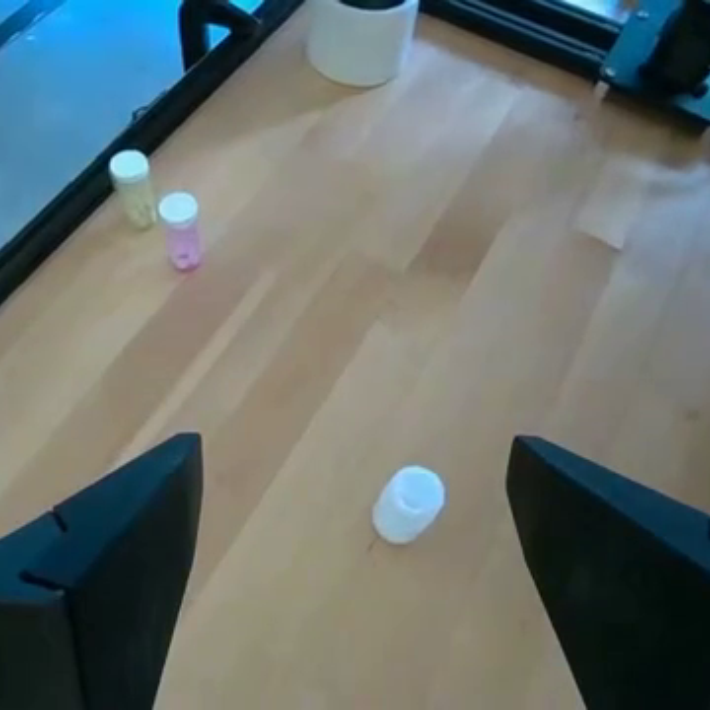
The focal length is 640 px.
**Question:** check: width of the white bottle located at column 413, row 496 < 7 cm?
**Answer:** yep

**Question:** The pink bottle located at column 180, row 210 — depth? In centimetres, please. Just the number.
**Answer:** 44.3

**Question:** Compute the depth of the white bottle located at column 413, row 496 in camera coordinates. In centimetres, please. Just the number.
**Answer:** 35.5

